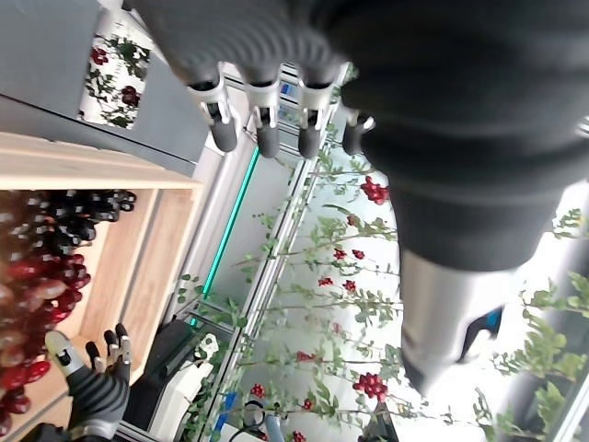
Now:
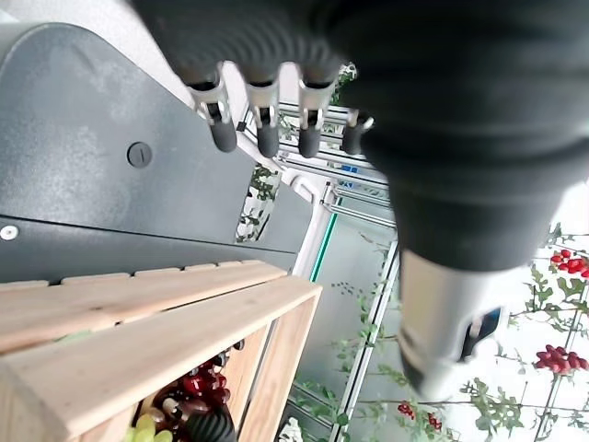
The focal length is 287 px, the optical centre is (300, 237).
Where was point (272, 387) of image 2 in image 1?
[150, 287]
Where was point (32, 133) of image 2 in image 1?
out of view
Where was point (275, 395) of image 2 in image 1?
[154, 295]
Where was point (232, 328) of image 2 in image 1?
[18, 173]
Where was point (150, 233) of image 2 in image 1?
out of view
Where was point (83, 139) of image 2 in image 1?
out of view
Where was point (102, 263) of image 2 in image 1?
out of view
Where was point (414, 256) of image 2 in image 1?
on the gripper
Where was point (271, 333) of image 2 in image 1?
[147, 234]
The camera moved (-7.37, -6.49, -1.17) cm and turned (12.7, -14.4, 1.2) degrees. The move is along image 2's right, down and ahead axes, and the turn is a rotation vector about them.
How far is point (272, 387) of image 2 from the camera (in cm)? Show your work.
Match in image 1: (150, 287)
Lens distortion: small
Without the rotation = (150, 287) rotated by (-12.7, 14.4, -1.2) degrees = (228, 351)
Parallax in x = 228 - 272 = -44 px
Pixels from centre = 228 - 300 = -72 px
Depth = (focal length · move right - pixels from centre · move ahead) / parallax = (287 · (-7.37) - (-72) · (-1.17)) / (-44) = (-2115.19 - 84.24) / (-44) = -2199.43 / (-44) = 50.0 cm
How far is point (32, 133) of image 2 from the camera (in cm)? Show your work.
Match in image 1: out of view, so can't triangulate
Estimated depth ≈ 17.8 cm
